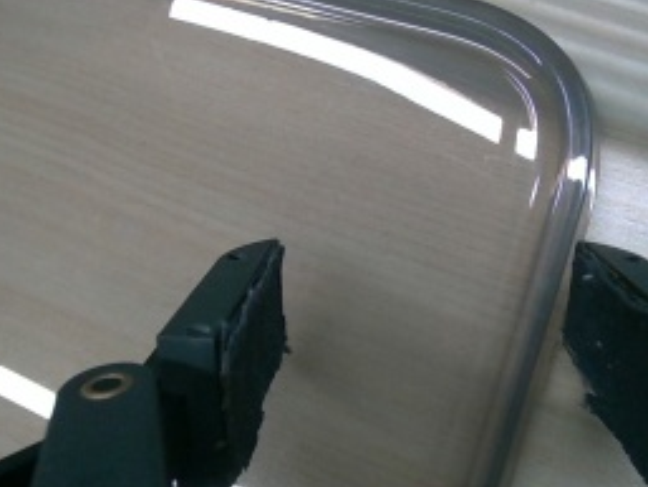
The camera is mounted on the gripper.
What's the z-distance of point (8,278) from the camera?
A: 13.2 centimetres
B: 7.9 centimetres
A
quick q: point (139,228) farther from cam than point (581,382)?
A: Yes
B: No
A
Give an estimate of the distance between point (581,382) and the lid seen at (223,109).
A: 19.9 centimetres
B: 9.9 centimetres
B
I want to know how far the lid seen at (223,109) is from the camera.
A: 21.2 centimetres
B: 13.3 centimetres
B
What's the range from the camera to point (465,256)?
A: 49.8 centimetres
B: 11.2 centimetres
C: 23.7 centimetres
B
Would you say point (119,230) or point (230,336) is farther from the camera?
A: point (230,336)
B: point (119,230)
B
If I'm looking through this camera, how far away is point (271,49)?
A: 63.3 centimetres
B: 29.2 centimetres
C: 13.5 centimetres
C
